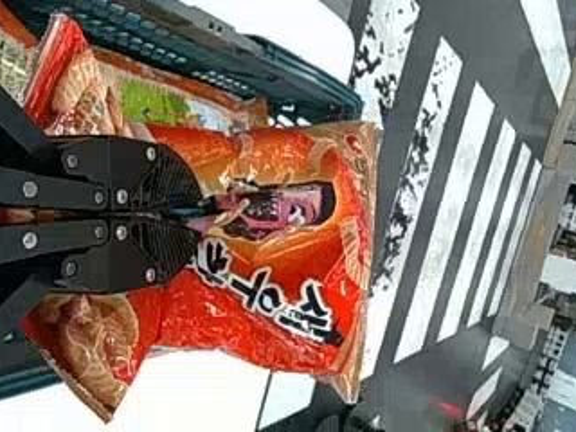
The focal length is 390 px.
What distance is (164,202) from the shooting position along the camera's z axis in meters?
0.23

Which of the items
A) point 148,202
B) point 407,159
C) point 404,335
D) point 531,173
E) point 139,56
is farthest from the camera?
point 531,173

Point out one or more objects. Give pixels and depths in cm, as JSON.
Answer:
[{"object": "orange-red snack bag", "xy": [290, 315], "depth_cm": 24.7}]

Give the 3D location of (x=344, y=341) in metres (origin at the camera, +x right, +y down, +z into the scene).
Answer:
(0.037, 0.081, 0.250)

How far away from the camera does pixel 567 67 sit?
4.92 meters

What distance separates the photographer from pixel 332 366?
0.849 ft

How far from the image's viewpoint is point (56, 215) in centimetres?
15.6

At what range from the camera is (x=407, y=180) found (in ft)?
7.90

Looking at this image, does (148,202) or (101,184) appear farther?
(148,202)

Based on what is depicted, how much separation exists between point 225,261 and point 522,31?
3929 mm

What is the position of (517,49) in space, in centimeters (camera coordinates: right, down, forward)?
(198.6, -144.7, 319.7)

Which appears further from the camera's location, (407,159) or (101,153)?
(407,159)

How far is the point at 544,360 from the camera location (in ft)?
29.22

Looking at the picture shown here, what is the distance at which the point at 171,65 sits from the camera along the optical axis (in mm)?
332

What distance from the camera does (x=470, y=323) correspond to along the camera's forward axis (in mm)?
4583

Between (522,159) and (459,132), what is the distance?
2.23 meters

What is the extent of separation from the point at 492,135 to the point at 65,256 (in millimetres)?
3782

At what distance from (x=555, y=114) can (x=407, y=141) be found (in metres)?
4.25
